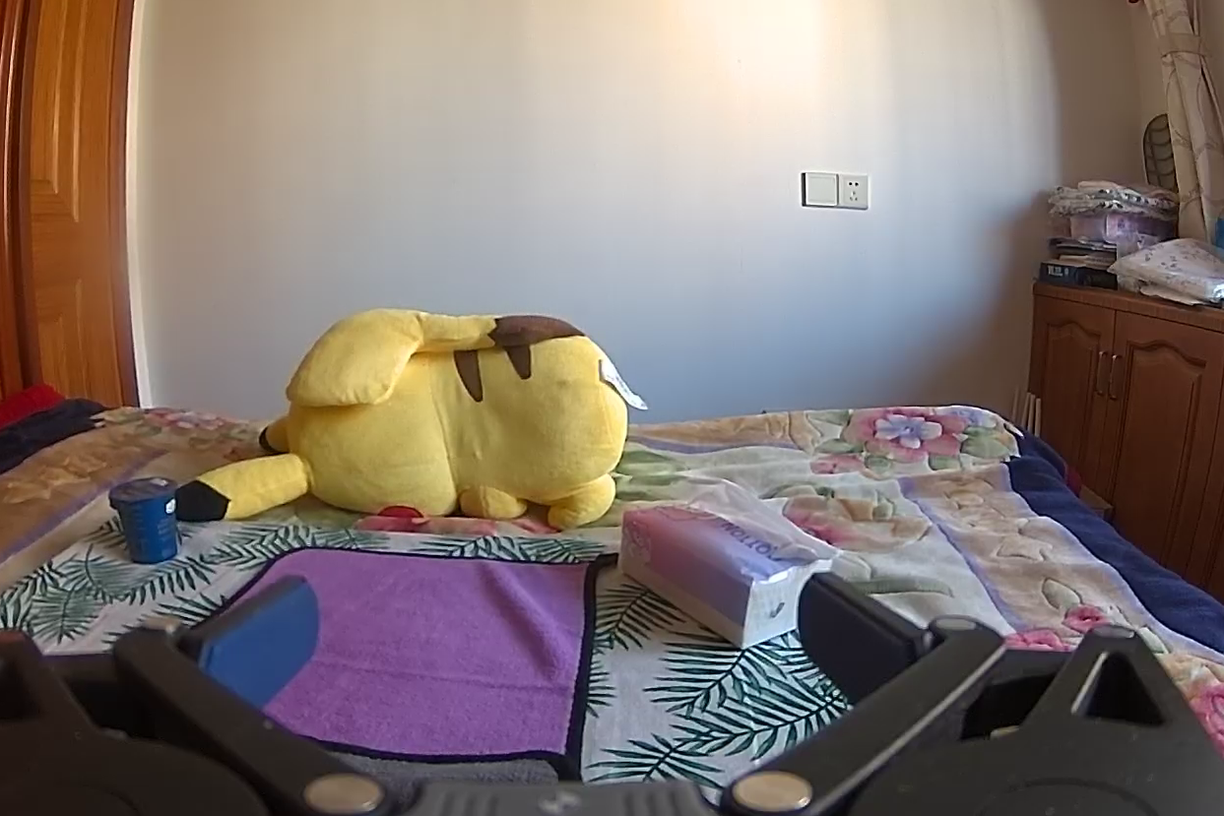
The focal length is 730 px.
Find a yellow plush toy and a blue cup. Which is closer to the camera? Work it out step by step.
Yellow plush toy: pixel (484, 414), depth ≈ 77.1 cm
Blue cup: pixel (145, 503), depth ≈ 57.2 cm
Comparison: 57.2 < 77.1
Closer: blue cup
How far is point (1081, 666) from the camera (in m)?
0.068
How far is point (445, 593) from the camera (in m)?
0.556
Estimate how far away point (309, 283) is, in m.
1.820
